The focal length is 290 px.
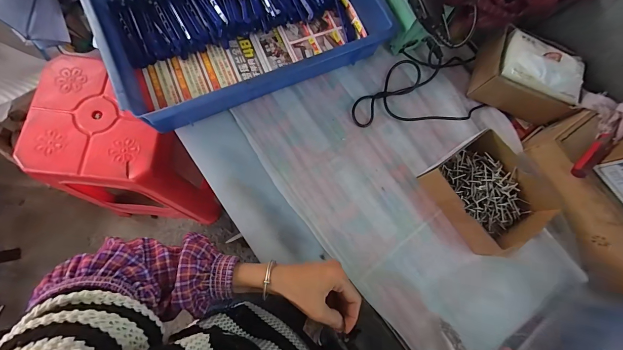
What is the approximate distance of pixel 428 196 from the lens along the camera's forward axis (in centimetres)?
47.4

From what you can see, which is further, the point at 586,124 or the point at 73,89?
the point at 73,89

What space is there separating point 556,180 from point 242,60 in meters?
0.530

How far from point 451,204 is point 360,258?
0.161 m

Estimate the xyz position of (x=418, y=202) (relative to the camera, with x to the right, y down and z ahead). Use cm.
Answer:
(17.7, 4.6, 47.3)

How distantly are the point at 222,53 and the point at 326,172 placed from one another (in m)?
0.272

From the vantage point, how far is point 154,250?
349 millimetres

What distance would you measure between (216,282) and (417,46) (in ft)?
1.665

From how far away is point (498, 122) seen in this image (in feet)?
1.569

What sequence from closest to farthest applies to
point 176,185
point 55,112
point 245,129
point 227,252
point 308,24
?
point 245,129 → point 308,24 → point 55,112 → point 176,185 → point 227,252

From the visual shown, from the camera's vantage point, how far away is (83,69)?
631 mm

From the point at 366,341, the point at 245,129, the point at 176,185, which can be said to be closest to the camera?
the point at 366,341

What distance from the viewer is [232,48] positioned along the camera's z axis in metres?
0.496

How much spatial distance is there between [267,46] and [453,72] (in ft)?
1.108

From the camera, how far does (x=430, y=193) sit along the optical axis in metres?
0.464

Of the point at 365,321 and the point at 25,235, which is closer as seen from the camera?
the point at 365,321

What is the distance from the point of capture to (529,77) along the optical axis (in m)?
0.435

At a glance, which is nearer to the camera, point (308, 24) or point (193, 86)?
point (193, 86)

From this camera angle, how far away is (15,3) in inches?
24.02

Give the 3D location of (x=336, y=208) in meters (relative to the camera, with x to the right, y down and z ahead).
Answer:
(0.039, 0.054, 0.456)

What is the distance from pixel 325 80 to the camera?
50.3 cm

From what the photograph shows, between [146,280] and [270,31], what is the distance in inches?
17.12

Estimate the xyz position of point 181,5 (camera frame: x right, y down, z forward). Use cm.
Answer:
(-22.4, -29.2, 49.1)
